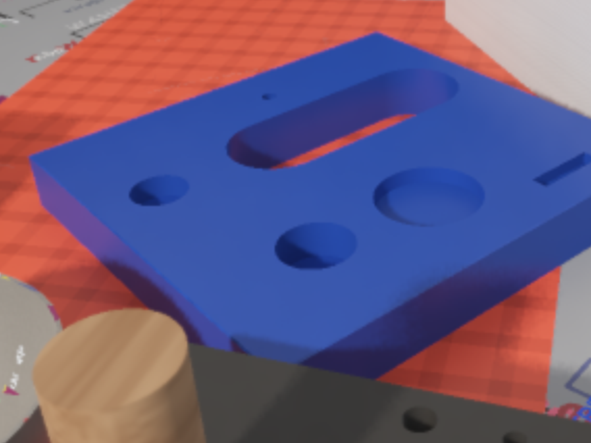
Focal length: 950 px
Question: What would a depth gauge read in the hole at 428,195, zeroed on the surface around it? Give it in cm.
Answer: 0.5

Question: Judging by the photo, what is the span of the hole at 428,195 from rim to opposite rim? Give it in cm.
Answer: 3.3

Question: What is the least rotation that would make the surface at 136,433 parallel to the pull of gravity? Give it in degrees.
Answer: 0

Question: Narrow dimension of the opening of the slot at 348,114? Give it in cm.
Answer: 3.4

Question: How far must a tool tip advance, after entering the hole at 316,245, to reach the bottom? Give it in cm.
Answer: 1.2

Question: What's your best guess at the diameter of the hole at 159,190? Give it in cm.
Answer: 1.8

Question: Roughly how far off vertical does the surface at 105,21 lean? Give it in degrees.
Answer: 89

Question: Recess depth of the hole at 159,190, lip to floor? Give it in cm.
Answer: 0.8

